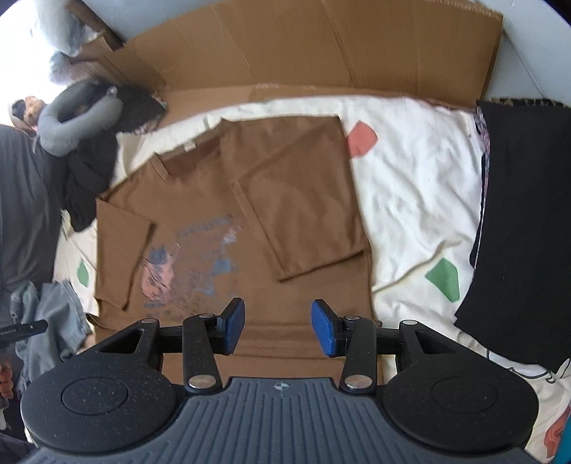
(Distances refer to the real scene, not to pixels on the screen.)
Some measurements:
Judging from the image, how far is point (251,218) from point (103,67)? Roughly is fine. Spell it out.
Sixty-six centimetres.
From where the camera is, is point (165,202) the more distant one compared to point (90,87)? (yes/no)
No.
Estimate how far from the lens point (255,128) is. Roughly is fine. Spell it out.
Forty-four centimetres.
